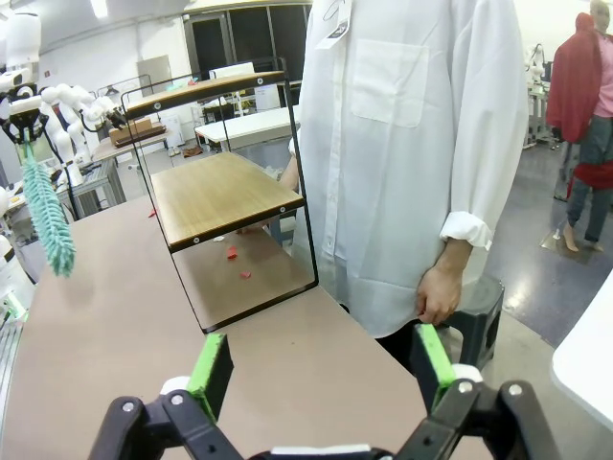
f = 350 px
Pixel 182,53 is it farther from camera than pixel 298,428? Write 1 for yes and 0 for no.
1
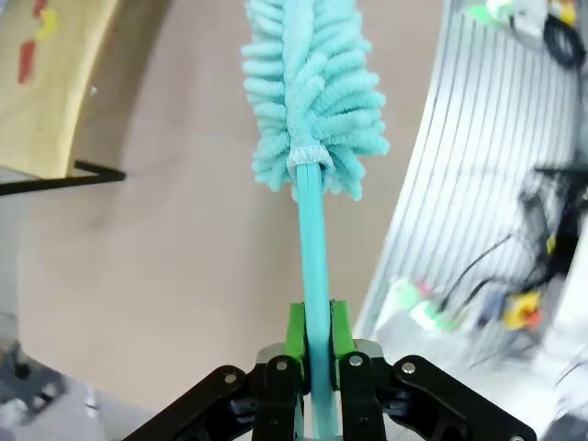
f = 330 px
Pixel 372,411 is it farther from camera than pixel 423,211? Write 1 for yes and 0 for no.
0
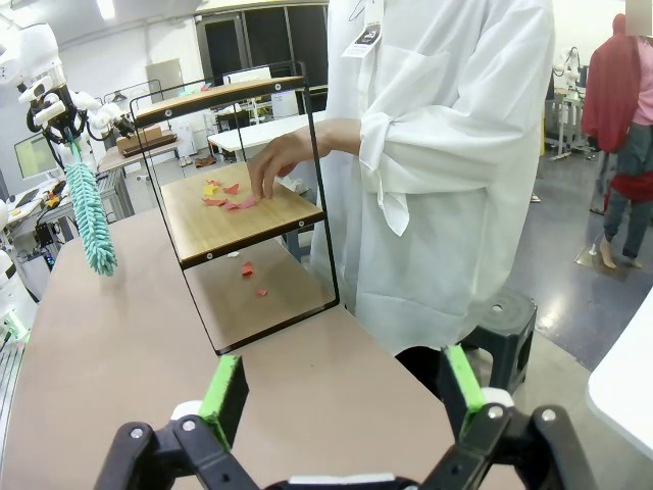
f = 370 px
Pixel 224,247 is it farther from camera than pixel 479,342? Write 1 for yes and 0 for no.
0
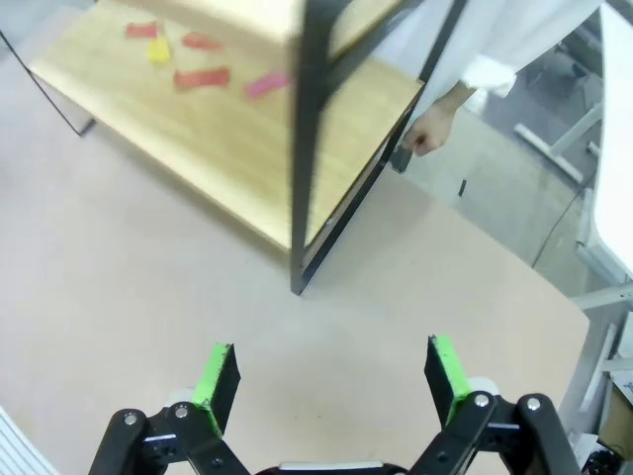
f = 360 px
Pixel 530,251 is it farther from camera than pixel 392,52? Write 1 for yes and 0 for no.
1
